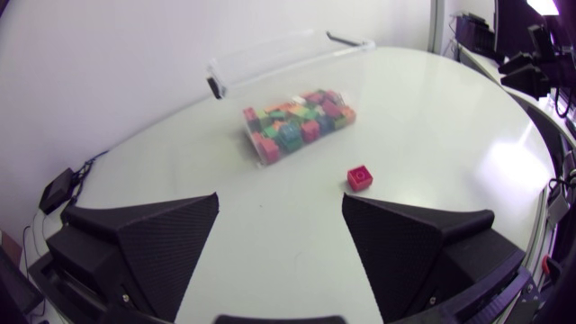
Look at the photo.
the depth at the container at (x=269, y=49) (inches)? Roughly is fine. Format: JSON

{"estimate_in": 16}

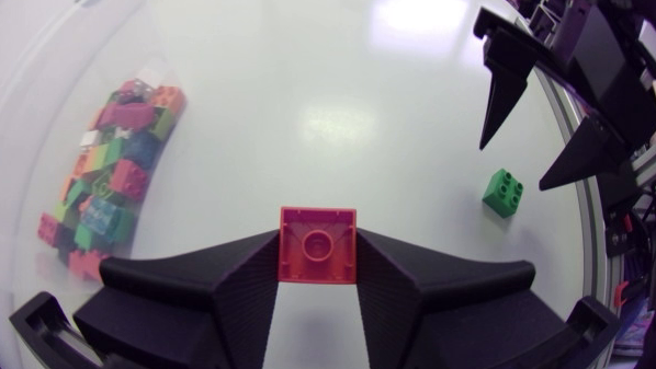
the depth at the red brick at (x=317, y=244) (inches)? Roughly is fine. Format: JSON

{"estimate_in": 4}

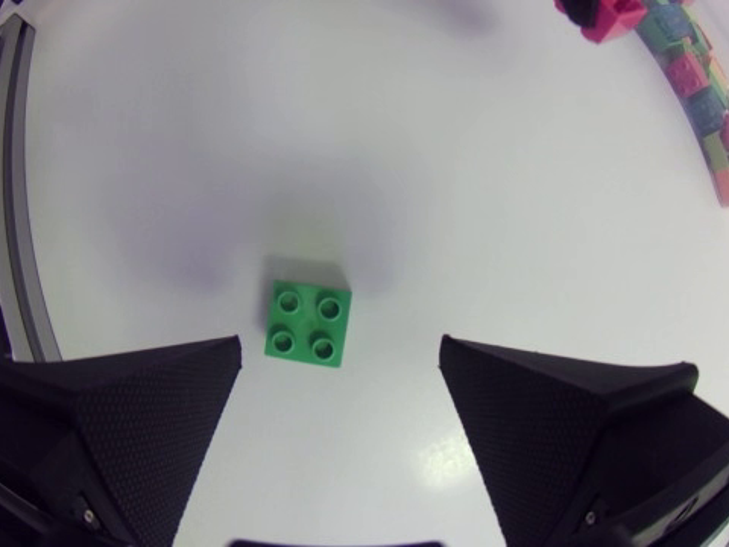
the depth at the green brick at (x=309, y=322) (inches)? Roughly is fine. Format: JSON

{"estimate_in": 5}

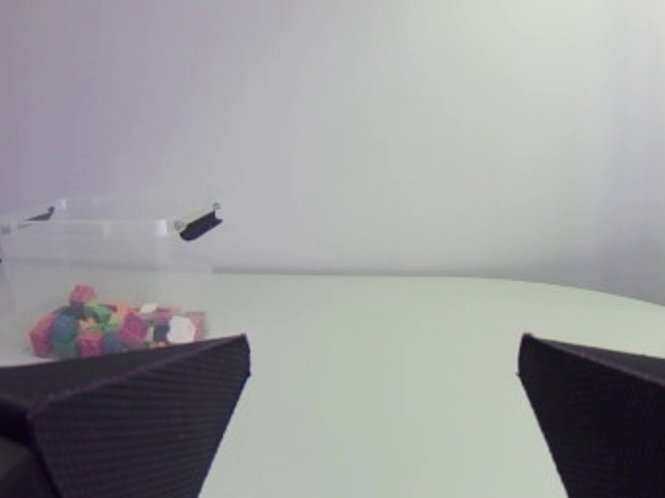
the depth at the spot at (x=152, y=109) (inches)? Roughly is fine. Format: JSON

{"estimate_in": 31}

